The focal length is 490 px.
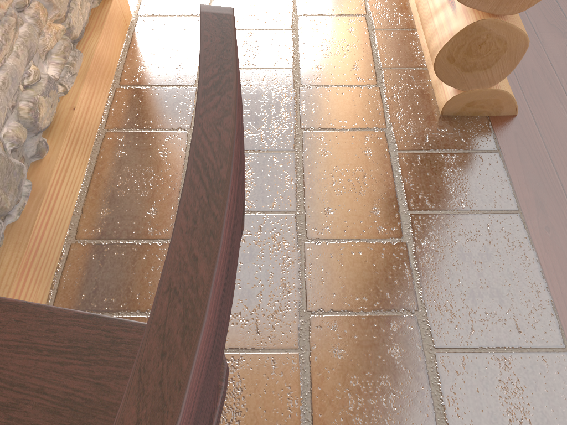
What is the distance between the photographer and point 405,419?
139cm

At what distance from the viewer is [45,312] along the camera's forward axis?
66cm

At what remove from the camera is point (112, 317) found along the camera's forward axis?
0.65 metres

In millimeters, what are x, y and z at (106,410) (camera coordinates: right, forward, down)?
(-211, 585, 236)

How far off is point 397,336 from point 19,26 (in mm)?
1520

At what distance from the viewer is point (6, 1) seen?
57.6 inches

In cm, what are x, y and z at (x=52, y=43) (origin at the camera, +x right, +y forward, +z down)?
(-83, 176, -61)

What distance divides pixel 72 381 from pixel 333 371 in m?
0.99

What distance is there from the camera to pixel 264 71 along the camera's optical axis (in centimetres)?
226

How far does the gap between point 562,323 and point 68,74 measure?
195cm

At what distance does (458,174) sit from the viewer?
1.91 m

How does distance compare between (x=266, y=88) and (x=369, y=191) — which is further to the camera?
(x=266, y=88)

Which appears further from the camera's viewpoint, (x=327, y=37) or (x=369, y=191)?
(x=327, y=37)

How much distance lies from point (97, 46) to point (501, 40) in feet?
5.22

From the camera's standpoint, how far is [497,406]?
4.61 ft

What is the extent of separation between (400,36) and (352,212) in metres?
1.11

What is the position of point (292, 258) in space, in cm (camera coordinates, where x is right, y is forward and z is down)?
(3, 169, 16)

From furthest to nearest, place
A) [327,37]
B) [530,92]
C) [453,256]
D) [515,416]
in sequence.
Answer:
[327,37] > [530,92] > [453,256] > [515,416]

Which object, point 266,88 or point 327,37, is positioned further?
point 327,37

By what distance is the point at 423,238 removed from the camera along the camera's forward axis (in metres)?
1.74

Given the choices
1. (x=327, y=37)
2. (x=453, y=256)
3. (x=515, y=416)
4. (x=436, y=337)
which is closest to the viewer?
(x=515, y=416)

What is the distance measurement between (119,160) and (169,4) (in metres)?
1.09

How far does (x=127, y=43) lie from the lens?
7.83 feet
